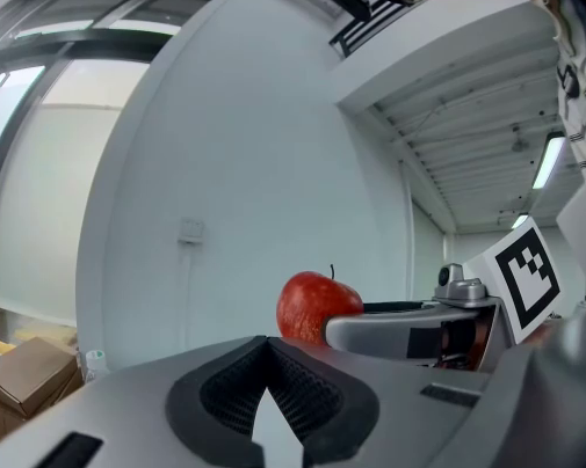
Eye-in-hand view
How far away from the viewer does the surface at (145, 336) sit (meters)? 0.389 meters
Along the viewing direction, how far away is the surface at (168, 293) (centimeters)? 46.3 centimeters
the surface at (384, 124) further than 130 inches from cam nope
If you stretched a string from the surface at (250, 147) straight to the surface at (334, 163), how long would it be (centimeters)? 55.3 centimeters
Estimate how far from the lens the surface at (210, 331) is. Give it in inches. 20.5 inches
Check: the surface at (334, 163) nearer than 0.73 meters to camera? nope
